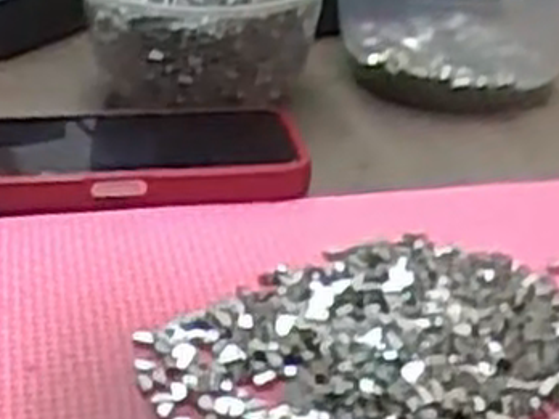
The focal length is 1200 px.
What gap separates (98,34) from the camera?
0.486 metres

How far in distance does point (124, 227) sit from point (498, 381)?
0.465 feet

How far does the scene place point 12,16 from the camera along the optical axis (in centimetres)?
54.4

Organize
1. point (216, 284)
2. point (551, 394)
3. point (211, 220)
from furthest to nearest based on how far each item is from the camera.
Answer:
1. point (211, 220)
2. point (216, 284)
3. point (551, 394)

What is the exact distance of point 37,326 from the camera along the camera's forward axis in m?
0.355

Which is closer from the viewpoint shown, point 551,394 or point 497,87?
point 551,394

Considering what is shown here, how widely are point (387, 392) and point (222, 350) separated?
49mm

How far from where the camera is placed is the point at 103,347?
34.6 cm

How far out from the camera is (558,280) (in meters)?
0.386

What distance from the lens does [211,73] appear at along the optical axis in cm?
47.9

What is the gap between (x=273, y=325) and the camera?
1.150ft

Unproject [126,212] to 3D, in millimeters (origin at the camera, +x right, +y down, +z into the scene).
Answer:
(-54, 1, 416)

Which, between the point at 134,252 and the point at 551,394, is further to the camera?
the point at 134,252

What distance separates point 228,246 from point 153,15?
12.6cm

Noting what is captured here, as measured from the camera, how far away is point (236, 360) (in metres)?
0.340

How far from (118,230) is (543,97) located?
8.48 inches

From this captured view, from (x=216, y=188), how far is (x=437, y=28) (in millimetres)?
186

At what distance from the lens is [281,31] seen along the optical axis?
18.79 inches

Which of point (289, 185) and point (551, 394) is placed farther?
point (289, 185)

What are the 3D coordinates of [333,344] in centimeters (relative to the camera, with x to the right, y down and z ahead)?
(1.5, 3.8, 34.1)

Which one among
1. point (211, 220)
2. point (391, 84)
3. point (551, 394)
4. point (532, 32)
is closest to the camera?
point (551, 394)

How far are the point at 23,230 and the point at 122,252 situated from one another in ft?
0.125

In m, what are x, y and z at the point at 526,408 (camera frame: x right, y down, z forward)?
(0.065, 0.053, 0.329)
